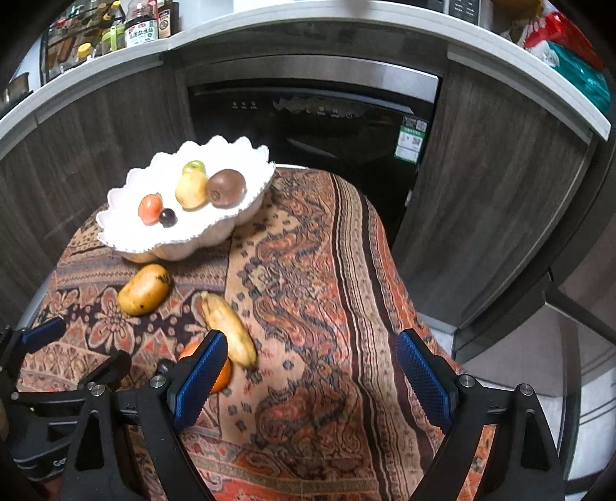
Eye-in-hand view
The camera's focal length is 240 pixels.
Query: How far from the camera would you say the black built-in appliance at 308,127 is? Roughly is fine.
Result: 427 millimetres
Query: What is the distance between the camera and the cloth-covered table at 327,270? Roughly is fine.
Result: 276 millimetres
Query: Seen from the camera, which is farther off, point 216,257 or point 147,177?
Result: Point 147,177
